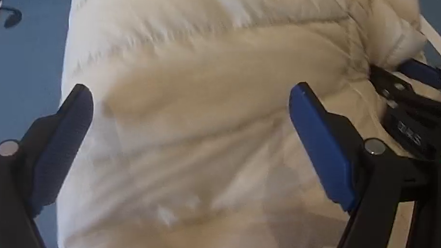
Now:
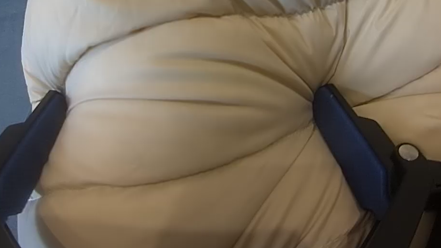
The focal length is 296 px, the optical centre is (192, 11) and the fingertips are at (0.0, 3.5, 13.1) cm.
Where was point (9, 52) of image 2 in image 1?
[45, 44]
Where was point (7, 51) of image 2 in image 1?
[44, 44]
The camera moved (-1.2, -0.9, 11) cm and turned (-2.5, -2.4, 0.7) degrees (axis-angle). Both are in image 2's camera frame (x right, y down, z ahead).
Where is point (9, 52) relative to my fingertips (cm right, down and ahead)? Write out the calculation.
Same point in image 1: (45, 44)
Lens distortion: too large to triangulate
Depth: about 17.7 cm
Right of the camera: about -12.8 cm
Down from the camera: about 2.8 cm
From the fingertips = (right, down, depth) - fingertips = (-12.8, 2.8, 17.7) - (0.0, 3.5, 13.1) = (-12.8, -0.7, 4.6) cm
Between the fingers? no
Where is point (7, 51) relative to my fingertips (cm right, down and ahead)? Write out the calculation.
Same point in image 1: (44, 44)
Lens distortion: too large to triangulate
Depth: about 17.8 cm
Right of the camera: about -13.0 cm
Down from the camera: about 2.8 cm
From the fingertips = (right, down, depth) - fingertips = (-13.0, 2.8, 17.8) - (0.0, 3.5, 13.1) = (-13.0, -0.7, 4.7) cm
Between the fingers? no
